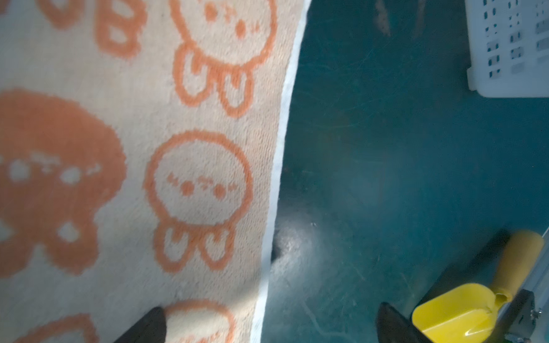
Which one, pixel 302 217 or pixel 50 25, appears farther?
pixel 302 217

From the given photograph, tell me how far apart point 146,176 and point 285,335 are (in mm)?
120

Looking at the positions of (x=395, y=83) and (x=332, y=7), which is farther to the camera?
(x=395, y=83)

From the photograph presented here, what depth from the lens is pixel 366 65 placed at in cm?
14.4

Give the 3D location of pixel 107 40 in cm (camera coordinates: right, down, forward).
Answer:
(-6.5, -4.8, 8.3)

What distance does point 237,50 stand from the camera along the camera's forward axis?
10.5cm

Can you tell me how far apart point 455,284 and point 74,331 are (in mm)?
307

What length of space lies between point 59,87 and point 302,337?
0.573ft

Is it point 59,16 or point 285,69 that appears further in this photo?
point 285,69

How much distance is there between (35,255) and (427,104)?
25.0cm

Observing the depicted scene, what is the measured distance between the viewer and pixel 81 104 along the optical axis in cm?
8.1

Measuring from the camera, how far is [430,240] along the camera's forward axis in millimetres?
190

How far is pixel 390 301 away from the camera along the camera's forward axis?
0.560ft

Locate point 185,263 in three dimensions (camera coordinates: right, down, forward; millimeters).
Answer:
(-43, 42, 99)

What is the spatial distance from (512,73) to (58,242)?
293mm

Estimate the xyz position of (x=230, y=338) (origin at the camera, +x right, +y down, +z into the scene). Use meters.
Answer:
(-0.024, 0.086, 0.110)

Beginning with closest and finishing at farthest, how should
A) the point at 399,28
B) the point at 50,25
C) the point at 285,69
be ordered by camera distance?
the point at 50,25 → the point at 285,69 → the point at 399,28

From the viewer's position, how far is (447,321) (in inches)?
7.04

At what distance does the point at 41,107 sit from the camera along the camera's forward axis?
0.247 feet

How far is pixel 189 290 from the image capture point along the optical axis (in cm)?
10.0

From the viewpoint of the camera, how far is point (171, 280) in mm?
97

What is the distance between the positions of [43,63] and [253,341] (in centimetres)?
15.3

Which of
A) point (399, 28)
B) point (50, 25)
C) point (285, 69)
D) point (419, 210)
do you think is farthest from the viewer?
point (419, 210)
